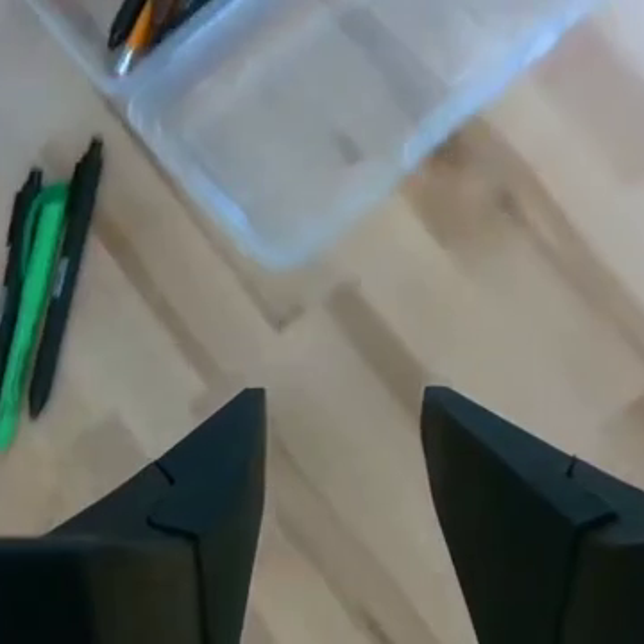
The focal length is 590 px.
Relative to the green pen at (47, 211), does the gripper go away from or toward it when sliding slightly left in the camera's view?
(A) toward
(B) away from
(A)
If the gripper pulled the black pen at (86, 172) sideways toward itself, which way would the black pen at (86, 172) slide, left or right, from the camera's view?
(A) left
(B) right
(B)
